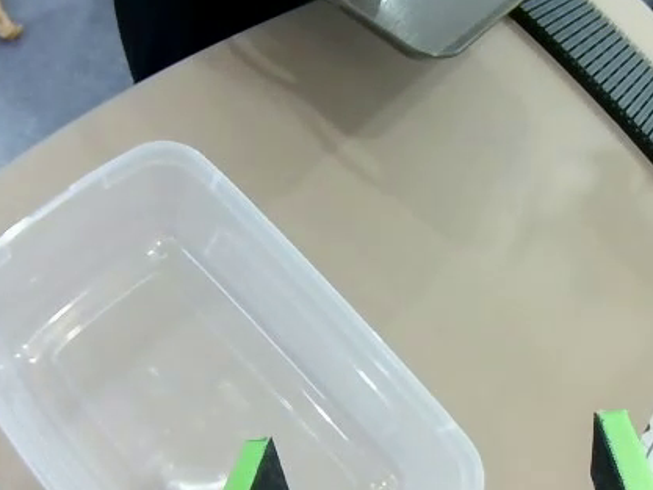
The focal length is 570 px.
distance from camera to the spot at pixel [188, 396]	41.1 centimetres.
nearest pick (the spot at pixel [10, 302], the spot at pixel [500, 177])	The spot at pixel [10, 302].
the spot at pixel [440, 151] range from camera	58.3 centimetres.
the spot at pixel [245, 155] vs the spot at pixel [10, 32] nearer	The spot at pixel [245, 155].
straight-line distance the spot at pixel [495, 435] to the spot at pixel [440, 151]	29.4 centimetres.
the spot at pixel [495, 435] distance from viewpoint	46.4 centimetres.
